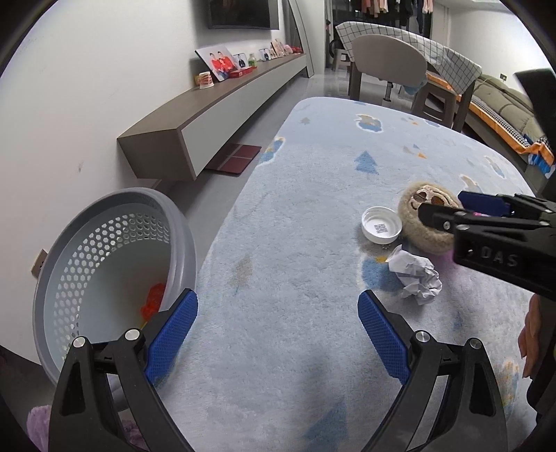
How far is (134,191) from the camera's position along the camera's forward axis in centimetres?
21.6

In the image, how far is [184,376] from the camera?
118 millimetres

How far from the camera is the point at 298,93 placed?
184.1cm

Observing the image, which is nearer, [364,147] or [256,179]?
[256,179]

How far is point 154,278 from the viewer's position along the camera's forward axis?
329mm

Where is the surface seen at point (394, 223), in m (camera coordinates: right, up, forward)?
(0.113, 0.009, 0.185)

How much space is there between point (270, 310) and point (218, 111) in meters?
0.77

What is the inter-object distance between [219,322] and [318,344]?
0.242 ft

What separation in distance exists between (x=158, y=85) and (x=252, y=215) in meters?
0.92

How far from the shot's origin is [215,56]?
33.18 inches

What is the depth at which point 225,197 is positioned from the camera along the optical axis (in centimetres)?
87.3

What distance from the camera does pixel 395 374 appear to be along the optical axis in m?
0.06

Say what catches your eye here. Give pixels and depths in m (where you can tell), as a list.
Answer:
- cap (380,224): 0.192 m
- grey perforated basket (111,257): 0.269 m
- sofa (503,111)
- wall shelf (215,118): 0.687 m

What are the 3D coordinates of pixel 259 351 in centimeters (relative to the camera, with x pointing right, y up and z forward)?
(-1.4, -8.3, 13.3)

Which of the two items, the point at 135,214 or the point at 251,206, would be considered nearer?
the point at 251,206

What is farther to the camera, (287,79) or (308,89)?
(308,89)

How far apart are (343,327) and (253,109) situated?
3.744 feet

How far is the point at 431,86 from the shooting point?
2.965ft
